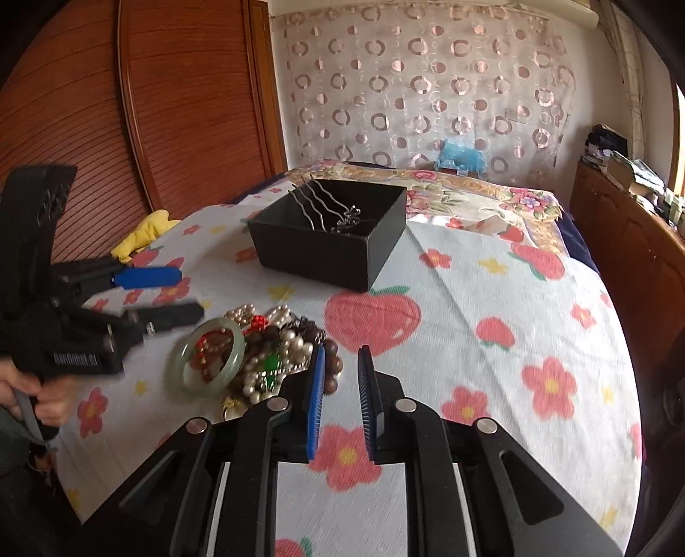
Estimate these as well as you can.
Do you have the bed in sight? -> yes
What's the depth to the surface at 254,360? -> 17.4 cm
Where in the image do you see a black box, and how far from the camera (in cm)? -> 330,249, 22.0 cm
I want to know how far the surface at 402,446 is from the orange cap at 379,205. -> orange cap not visible
